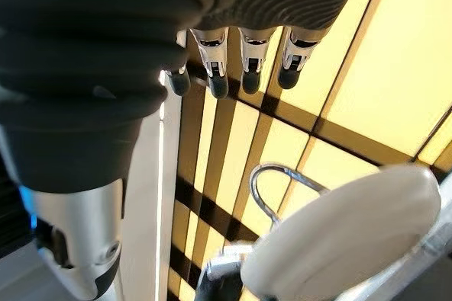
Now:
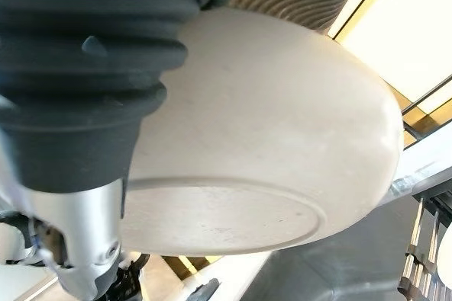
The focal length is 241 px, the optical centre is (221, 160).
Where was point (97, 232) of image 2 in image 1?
on the gripper
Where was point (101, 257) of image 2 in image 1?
on the gripper
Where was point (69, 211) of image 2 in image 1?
on the gripper
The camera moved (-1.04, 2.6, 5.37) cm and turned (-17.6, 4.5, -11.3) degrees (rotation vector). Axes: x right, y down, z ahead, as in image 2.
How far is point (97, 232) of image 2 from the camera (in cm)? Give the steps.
Match in image 1: it moves with the camera, so can't triangulate
Depth ≈ 7.3 cm
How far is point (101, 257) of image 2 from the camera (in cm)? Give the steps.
Match in image 1: it moves with the camera, so can't triangulate
Depth ≈ 8.0 cm
